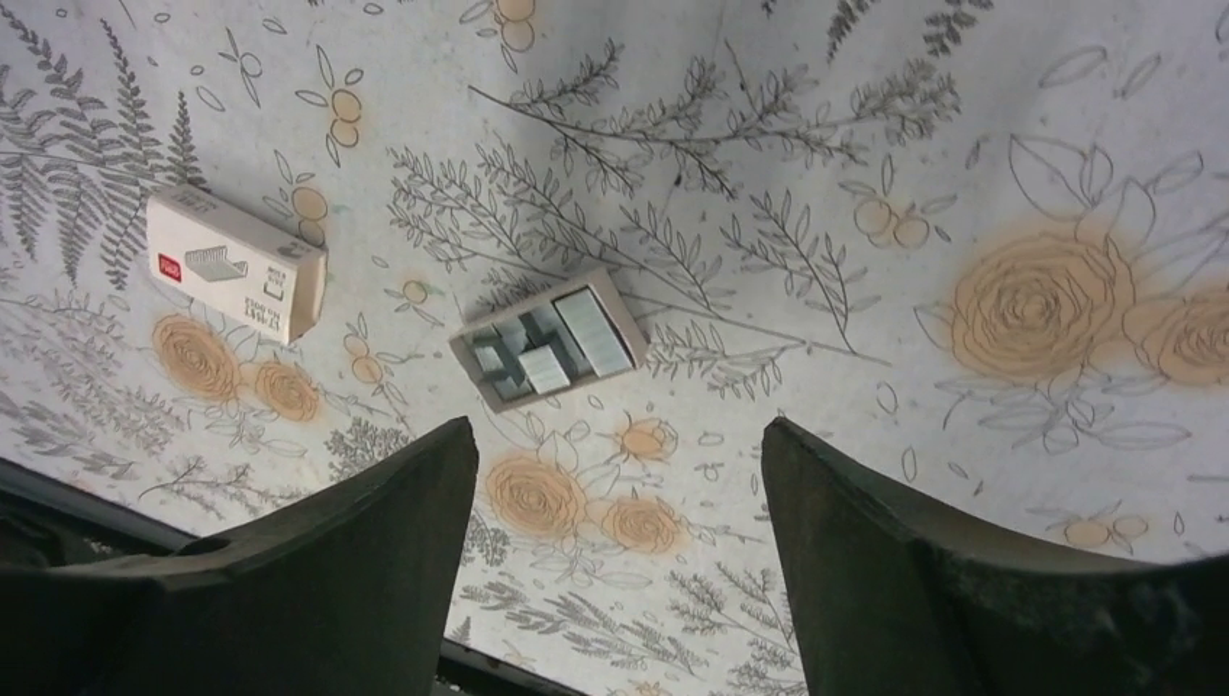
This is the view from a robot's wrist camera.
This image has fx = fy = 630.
the small white box at (x=228, y=260) width estimate (centimetres):
3.4
camera depth of the small white box at (x=228, y=260) (centimetres):
19.9
